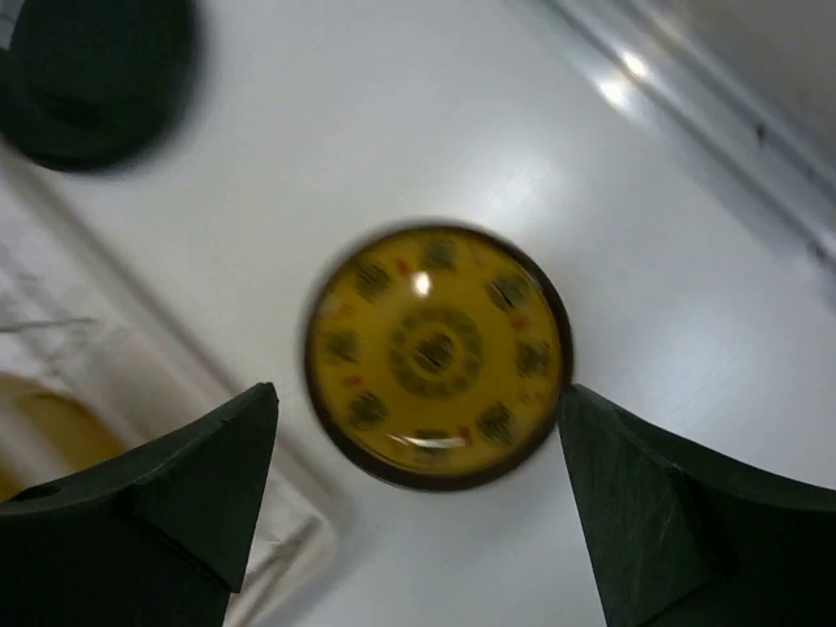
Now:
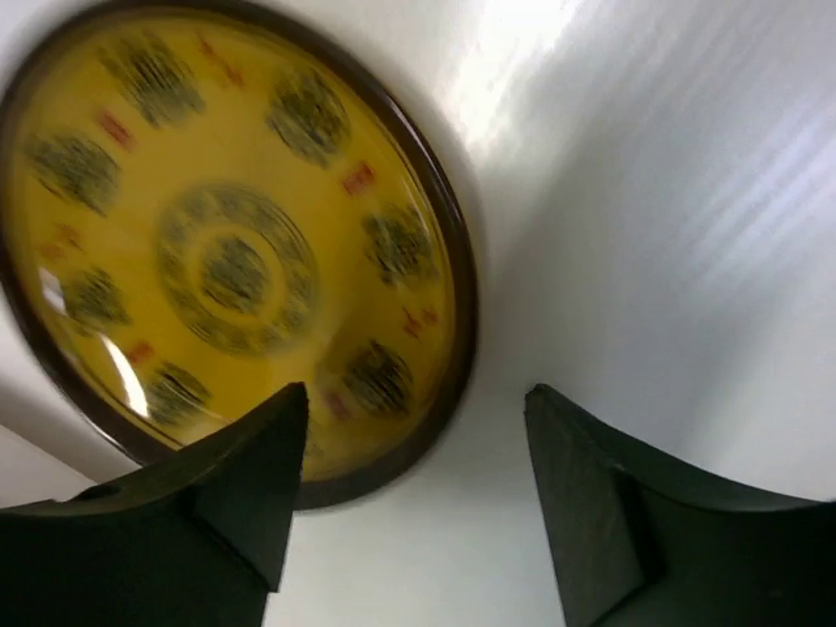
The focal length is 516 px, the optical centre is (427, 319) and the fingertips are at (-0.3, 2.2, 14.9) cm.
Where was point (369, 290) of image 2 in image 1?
[507, 377]
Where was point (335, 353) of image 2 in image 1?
[475, 406]
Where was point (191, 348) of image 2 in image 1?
[387, 385]
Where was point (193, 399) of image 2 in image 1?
[375, 416]
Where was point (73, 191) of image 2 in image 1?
[363, 288]
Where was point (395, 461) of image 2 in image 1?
[495, 472]
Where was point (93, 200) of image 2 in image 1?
[371, 296]
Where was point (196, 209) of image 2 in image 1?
[428, 315]
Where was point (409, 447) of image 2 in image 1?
[505, 465]
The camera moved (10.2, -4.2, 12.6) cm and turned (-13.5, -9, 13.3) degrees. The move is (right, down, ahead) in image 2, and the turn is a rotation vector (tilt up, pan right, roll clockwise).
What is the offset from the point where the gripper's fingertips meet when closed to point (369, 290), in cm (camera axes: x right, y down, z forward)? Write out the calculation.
Same point in image 1: (507, 377)
Lens distortion: small
With the camera's turn undone = (507, 377) rotated by (13.5, 9, -13.3) degrees = (591, 225)
Disparity in x = 591 - 369 = 222 px
Pixels from centre = 591 - 427 = 164 px
Depth = (focal length · move right - pixels from centre · move ahead) / disparity = (516 · 10.2 - 164 · 12.6) / 222 = (5263.2 - 2066.4) / 222 = 3196.8 / 222 = 14.4 cm
Right of the camera = (x - centre x) · depth / focal length = (369 - 427) · 14.4 / 516 = -1.6 cm
Down from the camera = (y - centre y) · depth / focal length = (290 - 319) · 14.4 / 516 = -0.8 cm
From the fingertips = (right, down, depth) - fingertips = (-1.6, -0.8, 14.4) - (-0.3, 2.2, 14.9) = (-1.3, -3.0, -0.5) cm
Between the fingers? no
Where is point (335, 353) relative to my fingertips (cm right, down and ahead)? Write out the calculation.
Same point in image 1: (475, 406)
Lens distortion: small
With the camera's turn undone = (475, 406) rotated by (13.5, 9, -13.3) degrees = (563, 262)
Disparity in x = 563 - 335 = 228 px
Pixels from centre = 563 - 427 = 136 px
Depth = (focal length · move right - pixels from centre · move ahead) / disparity = (516 · 10.2 - 136 · 12.6) / 228 = (5263.2 - 1713.6) / 228 = 3549.6 / 228 = 15.6 cm
Right of the camera = (x - centre x) · depth / focal length = (335 - 427) · 15.6 / 516 = -2.8 cm
Down from the camera = (y - centre y) · depth / focal length = (353 - 319) · 15.6 / 516 = 1.0 cm
From the fingertips = (right, down, depth) - fingertips = (-2.8, 1.0, 15.6) - (-0.3, 2.2, 14.9) = (-2.5, -1.2, 0.7) cm
Between the fingers? maybe
